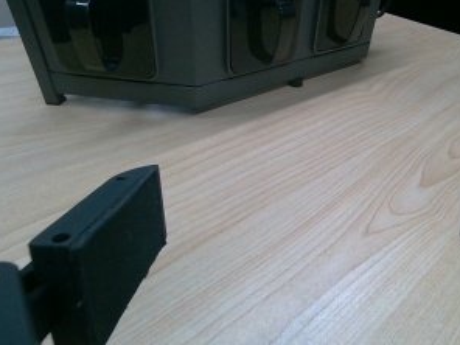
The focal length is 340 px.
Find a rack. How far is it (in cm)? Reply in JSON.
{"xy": [187, 19], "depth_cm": 25.8}
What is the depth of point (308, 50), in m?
0.368
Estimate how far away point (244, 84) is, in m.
0.329
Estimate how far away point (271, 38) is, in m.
0.297
